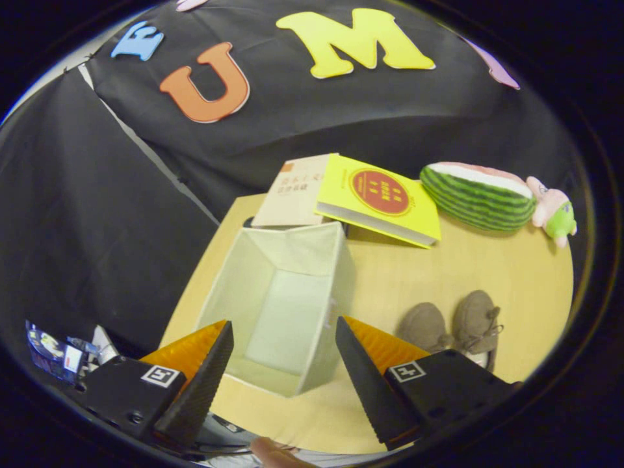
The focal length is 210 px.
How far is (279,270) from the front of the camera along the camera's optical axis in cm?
45.0

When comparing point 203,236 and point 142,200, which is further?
point 203,236

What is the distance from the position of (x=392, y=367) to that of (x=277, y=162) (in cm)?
71.5

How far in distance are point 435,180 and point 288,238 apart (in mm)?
345

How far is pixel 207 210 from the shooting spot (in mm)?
1095

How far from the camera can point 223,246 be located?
617mm

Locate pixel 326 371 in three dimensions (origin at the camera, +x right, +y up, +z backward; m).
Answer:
(0.030, -0.215, -0.228)

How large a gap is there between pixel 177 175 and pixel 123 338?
92.5 centimetres

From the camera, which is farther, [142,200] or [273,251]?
[142,200]

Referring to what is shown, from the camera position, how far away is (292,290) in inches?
16.71

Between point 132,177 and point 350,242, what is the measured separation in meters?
0.89

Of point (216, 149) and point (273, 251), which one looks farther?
point (216, 149)

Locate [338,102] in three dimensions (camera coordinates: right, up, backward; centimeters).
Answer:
(9.3, 41.7, -46.7)

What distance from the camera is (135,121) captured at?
52.5 cm

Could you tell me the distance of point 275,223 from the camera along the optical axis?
1.344ft

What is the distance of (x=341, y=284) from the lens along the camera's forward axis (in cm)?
28.1

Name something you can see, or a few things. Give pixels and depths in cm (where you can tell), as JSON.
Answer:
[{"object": "white fabric storage box", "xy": [281, 302], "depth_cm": 41.1}, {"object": "pale book", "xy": [290, 195], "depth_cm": 46.4}, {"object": "wooden table", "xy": [417, 272], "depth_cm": 37.4}, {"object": "watermelon-slice plush", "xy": [476, 195]}, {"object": "yellow book", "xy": [377, 198], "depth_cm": 39.1}]

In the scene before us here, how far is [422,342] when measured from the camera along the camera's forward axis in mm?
265
